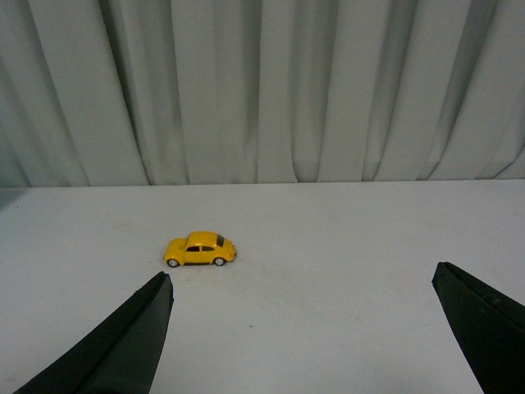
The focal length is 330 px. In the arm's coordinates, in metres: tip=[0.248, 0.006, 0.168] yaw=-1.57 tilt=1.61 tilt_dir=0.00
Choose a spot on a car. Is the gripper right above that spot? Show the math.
Car: pixel (203, 246)
Spot straight below the gripper: below the image
Error right in the image: about -0.091 m
Error up in the image: about 0.285 m
Image right, in the arm's axes = (cos(yaw), sin(yaw)) = (cos(-1.57), sin(-1.57)) = (0.001, -1.000)
Image up, in the arm's axes = (-sin(yaw), cos(yaw)) = (1.000, 0.001)
Move = error right * image right + error up * image up = -0.091 * (0.001, -1.000) + 0.285 * (1.000, 0.001) = (0.285, 0.091) m
Goal = tip + move = (0.248, 0.006) + (0.285, 0.091) = (0.533, 0.097) m
Length of the move = sqrt(0.285^2 + 0.091^2) = 0.299 m
Lined up (within 0.02 m)? 0.299 >= 0.02, so no
